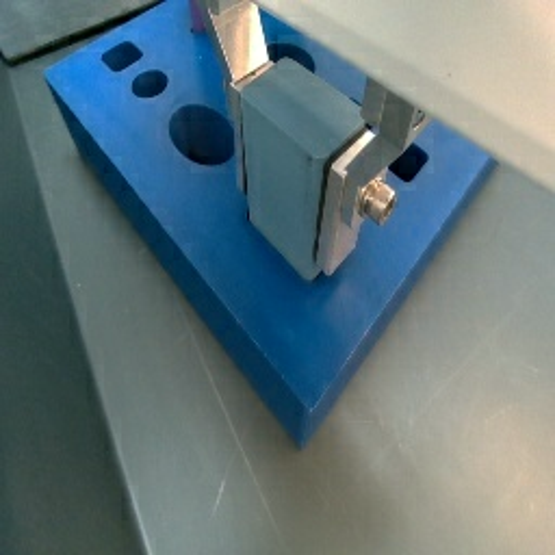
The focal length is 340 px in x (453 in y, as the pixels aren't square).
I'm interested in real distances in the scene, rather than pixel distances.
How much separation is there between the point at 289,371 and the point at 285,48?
174 millimetres

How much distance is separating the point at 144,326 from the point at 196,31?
0.155 m

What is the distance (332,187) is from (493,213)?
17.9 centimetres

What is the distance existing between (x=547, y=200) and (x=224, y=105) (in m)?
0.226

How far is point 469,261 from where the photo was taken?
0.699ft

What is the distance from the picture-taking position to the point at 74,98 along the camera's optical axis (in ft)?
0.662

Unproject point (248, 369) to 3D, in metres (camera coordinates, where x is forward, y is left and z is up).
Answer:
(0.166, 0.011, -0.033)

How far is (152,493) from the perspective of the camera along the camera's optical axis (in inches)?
6.16

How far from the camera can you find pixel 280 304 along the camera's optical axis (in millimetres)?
143

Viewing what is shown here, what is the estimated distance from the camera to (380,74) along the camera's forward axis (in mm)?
74

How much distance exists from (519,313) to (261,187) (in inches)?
6.59

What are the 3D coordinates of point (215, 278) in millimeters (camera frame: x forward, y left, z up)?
(148, 24, 0)

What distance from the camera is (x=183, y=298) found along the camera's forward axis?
20.1cm

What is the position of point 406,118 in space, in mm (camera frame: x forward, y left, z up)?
(91, -36, 33)

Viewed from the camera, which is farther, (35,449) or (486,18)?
(35,449)

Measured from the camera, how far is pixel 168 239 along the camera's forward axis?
165 millimetres

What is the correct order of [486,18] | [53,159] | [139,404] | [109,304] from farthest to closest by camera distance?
[53,159] > [109,304] > [139,404] > [486,18]

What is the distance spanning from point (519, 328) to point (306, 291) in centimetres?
13.8

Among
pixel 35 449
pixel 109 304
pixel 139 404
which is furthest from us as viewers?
pixel 109 304

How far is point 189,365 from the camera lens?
0.183m

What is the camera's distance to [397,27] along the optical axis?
0.068 meters

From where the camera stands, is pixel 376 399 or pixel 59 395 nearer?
pixel 59 395

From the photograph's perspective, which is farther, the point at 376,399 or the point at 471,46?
the point at 376,399
